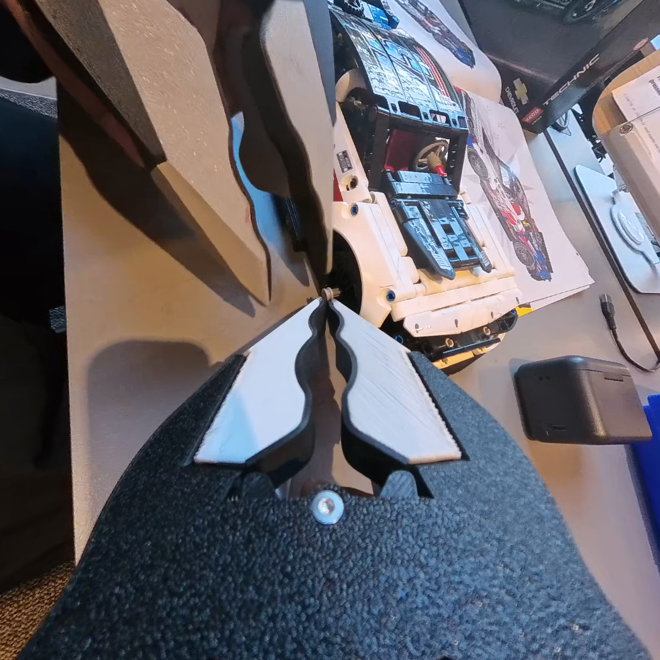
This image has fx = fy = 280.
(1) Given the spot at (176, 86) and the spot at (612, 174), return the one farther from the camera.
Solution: The spot at (612, 174)
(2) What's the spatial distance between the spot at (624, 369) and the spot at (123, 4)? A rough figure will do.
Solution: 13 inches
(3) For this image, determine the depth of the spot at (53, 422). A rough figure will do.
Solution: 7 inches
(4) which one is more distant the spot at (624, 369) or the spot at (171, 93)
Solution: The spot at (624, 369)
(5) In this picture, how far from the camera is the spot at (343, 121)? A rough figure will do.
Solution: 6 inches
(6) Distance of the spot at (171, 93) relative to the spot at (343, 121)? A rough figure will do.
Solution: 4 inches
